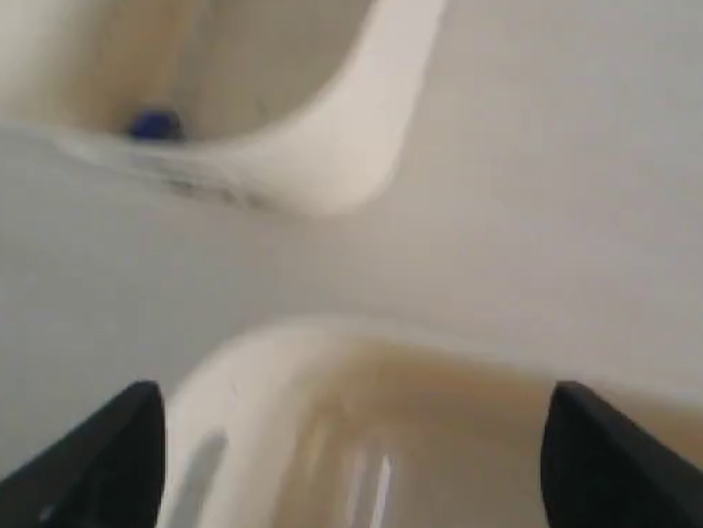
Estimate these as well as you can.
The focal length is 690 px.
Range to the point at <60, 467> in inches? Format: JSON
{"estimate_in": 3.5}
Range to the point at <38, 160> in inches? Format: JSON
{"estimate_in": 16.4}
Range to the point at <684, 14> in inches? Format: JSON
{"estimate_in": 13.4}
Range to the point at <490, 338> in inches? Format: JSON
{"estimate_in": 13.0}
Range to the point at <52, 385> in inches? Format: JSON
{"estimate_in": 15.1}
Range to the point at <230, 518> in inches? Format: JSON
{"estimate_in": 12.7}
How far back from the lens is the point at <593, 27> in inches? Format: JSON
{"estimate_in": 13.9}
